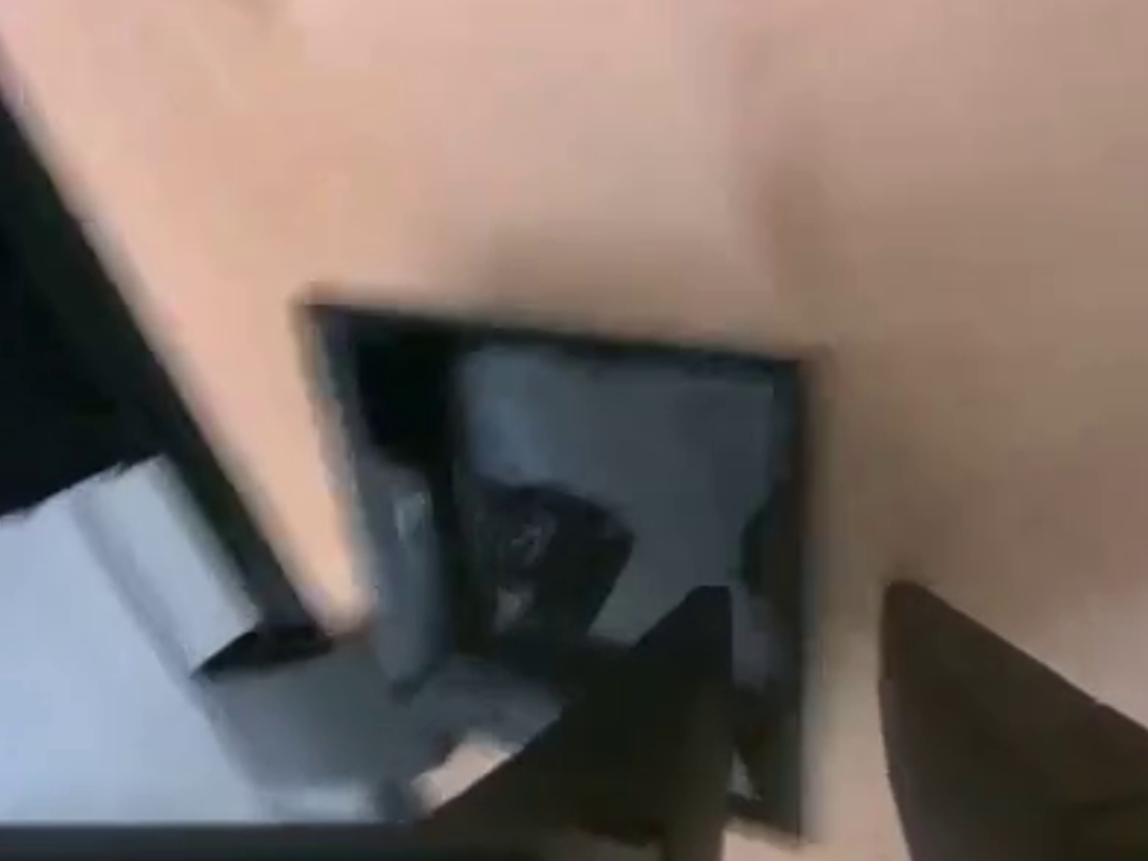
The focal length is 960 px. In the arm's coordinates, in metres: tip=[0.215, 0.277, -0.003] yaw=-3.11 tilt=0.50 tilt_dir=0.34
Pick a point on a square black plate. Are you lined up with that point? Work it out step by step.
Square black plate: pixel (581, 516)
Where the gripper would land: (809, 625)
Error right in the image ≈ -0.023 m
Error up in the image ≈ 0.014 m
Image right, in the arm's axes = (cos(yaw), sin(yaw)) = (cos(-3.11), sin(-3.11)) = (-1.000, -0.032)
Image up, in the arm's axes = (-sin(yaw), cos(yaw)) = (0.032, -1.000)
Move = error right * image right + error up * image up = -0.023 * (-1.000, -0.032) + 0.014 * (0.032, -1.000) = (0.023, -0.013) m
Goal = tip + move = (0.215, 0.277) + (0.023, -0.013) = (0.238, 0.264) m
Length of the move = sqrt(0.023^2 + (-0.013)^2) = 0.026 m
Lined up (within 0.02 m)? 0.026 >= 0.02, so no
